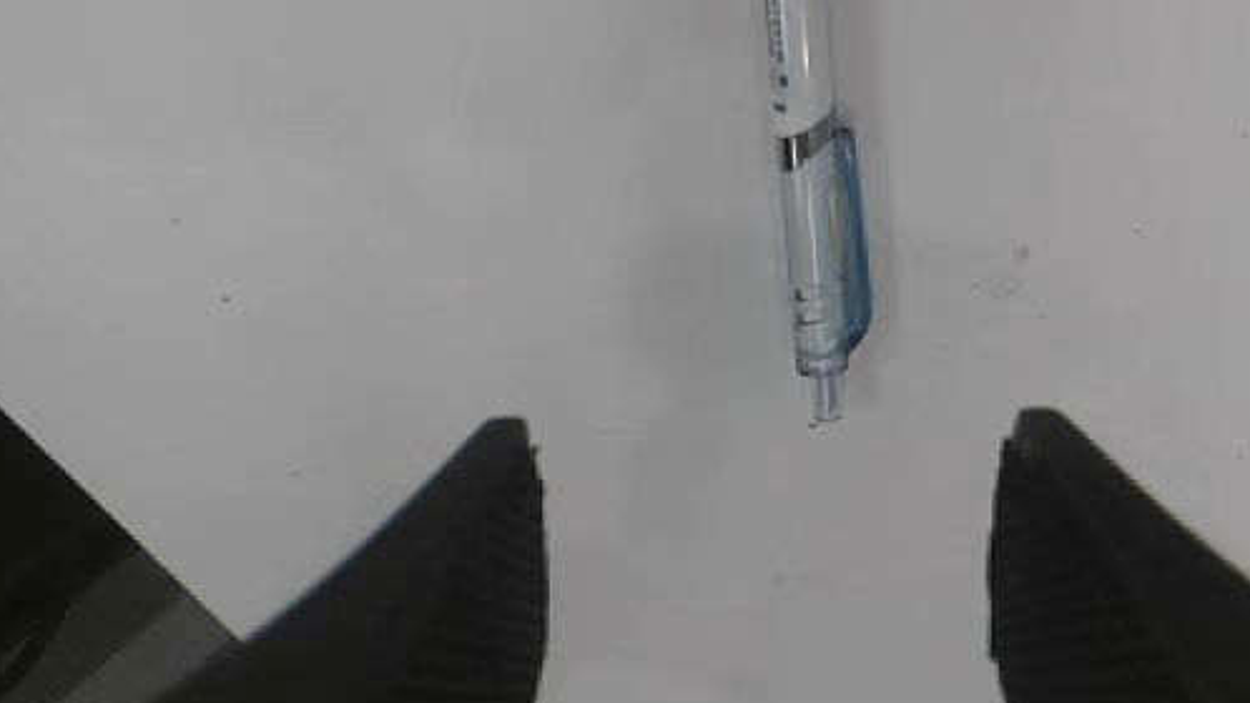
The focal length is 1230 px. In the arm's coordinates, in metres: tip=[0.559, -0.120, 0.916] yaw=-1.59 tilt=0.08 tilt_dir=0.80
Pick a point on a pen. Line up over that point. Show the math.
Pen: pixel (822, 202)
Where the gripper would land: (787, 105)
Gap right in the picture ~ 0.007 m
Gap up in the picture ~ -0.019 m
Picture right, in the arm's axes = (cos(yaw), sin(yaw)) = (cos(-1.59), sin(-1.59)) = (-0.019, -1.000)
Picture up, in the arm's axes = (-sin(yaw), cos(yaw)) = (1.000, -0.019)
Move = gap right * picture right + gap up * picture up = 0.007 * (-0.019, -1.000) + (-0.019) * (1.000, -0.019) = (-0.019, -0.007) m
New position = tip + move = (0.559, -0.120) + (-0.019, -0.007) = (0.540, -0.127) m
Distance to move = sqrt((-0.019)**2 + (-0.007)**2) = 0.02025 m
Lined up to begin with (within 0.02 m)? 0.02025 >= 0.02, so no
